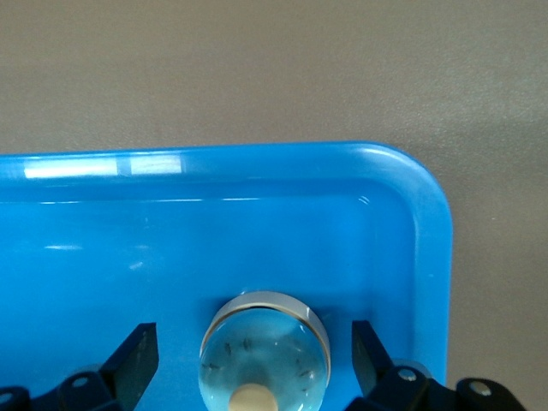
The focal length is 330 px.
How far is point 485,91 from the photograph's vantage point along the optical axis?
14.5cm

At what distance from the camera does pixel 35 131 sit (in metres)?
0.171

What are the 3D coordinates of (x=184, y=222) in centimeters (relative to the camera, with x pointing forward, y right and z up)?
(16.6, -4.6, -0.8)

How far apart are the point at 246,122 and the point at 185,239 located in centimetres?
6.6

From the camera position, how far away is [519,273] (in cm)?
15.5

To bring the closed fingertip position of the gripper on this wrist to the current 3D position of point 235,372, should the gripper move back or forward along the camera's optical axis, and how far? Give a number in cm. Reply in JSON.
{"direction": "back", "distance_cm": 3.0}

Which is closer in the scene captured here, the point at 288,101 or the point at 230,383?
the point at 230,383

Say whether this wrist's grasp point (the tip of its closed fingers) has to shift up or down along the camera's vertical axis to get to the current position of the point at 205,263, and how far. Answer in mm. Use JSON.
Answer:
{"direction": "up", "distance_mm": 31}

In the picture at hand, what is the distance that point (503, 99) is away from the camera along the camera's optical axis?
145mm

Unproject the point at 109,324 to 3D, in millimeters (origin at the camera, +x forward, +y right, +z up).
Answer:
(179, -91, -64)

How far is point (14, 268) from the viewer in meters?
0.180

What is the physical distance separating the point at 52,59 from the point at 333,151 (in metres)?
0.149

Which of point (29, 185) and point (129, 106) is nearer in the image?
point (29, 185)

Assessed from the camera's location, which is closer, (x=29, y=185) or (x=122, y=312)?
(x=29, y=185)

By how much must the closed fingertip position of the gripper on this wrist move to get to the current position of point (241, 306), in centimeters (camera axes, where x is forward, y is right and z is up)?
(-0.7, -0.5, 1.3)

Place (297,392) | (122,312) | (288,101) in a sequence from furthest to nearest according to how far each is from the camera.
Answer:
(122,312) → (288,101) → (297,392)

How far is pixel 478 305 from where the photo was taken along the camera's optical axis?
0.159 m

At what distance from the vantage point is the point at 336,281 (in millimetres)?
161

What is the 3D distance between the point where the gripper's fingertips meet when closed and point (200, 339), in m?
0.033

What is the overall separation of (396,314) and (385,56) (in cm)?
11.5

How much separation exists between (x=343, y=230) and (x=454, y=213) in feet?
0.171

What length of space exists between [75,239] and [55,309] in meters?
0.044

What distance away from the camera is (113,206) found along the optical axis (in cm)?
16.8

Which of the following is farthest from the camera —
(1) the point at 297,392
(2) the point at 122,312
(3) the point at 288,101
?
(2) the point at 122,312

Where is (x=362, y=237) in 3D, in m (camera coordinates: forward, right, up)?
(0.156, 0.041, -0.015)

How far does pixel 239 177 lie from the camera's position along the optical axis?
13.1 cm

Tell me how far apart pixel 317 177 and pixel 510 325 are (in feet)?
0.405
